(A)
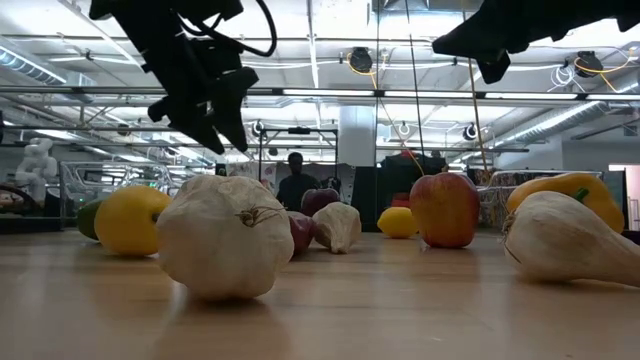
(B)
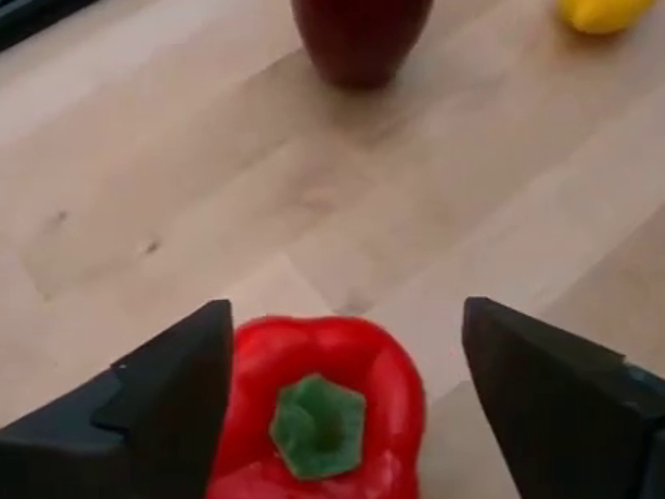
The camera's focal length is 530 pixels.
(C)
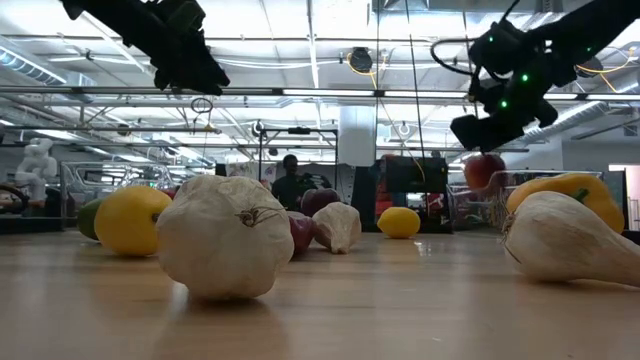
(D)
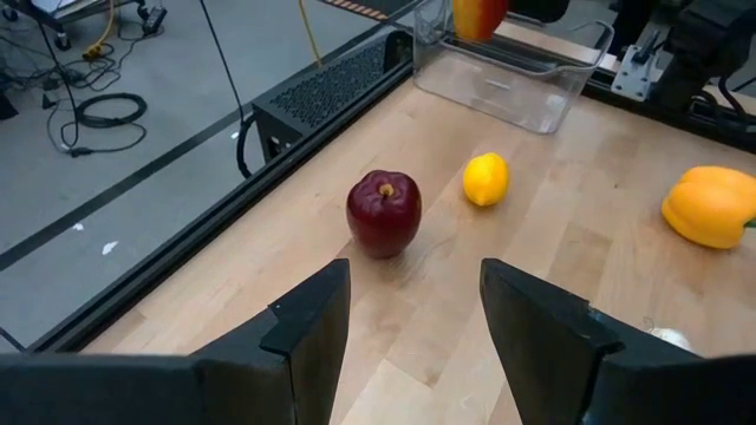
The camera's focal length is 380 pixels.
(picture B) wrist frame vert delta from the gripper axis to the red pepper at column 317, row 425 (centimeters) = 4.3 down
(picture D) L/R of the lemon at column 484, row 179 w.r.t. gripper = right
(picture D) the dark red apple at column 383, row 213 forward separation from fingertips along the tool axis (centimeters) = 21.4
